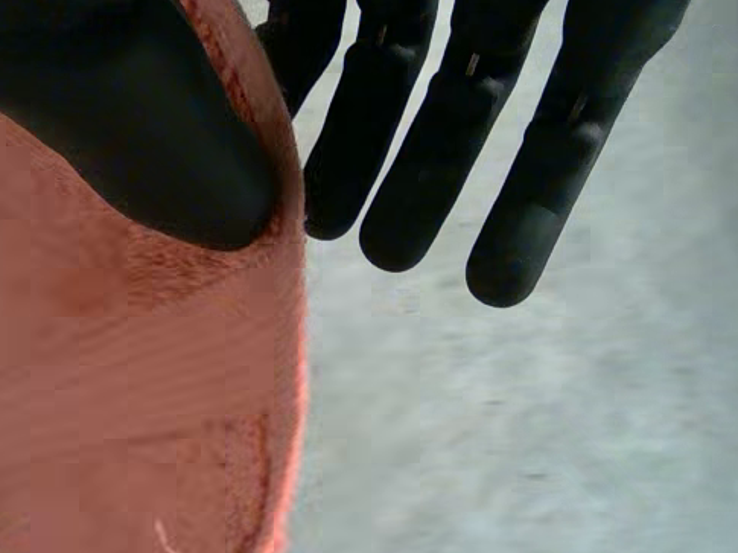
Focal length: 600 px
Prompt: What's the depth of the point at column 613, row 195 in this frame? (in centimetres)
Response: The camera is 84cm from the point at column 613, row 195.

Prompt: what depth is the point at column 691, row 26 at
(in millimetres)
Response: The point at column 691, row 26 sits about 974mm away.

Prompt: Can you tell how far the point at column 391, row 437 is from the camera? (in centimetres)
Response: Roughly 63cm.

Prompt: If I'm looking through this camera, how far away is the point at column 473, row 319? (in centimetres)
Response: Approximately 71cm.

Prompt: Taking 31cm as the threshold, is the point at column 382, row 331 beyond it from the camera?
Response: Yes

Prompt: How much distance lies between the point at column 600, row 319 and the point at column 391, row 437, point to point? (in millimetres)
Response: That's roughly 338mm.

